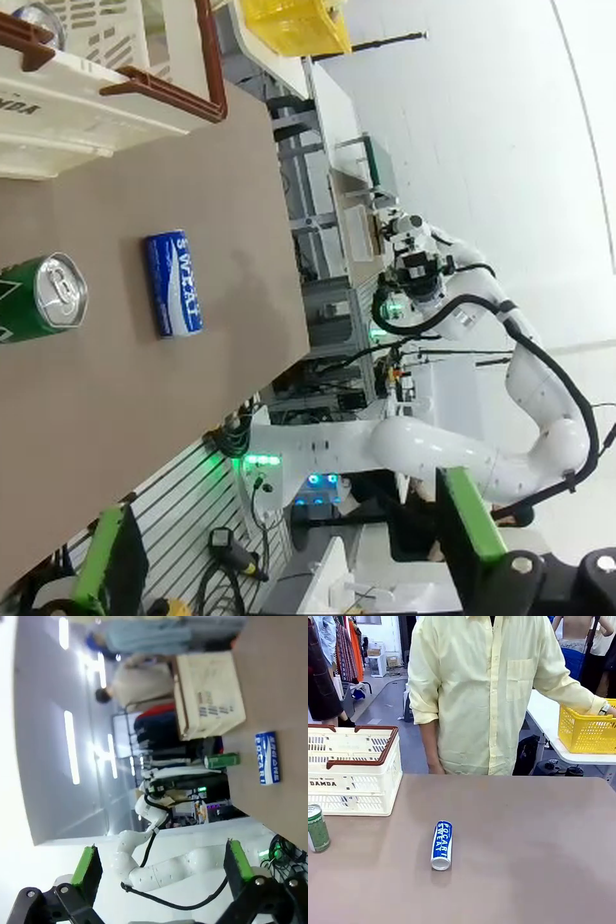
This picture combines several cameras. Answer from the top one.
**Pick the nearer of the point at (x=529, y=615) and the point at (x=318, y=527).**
point at (x=529, y=615)

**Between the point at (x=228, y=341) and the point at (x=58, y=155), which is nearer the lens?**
point at (x=58, y=155)

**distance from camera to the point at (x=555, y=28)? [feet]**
13.3

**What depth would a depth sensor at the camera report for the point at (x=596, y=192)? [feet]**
13.8

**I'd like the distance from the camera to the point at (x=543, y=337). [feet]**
14.8

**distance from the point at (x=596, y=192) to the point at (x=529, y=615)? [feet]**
16.0

